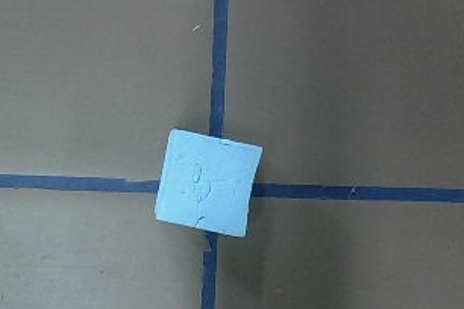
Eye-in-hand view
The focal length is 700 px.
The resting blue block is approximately six centimetres in width.
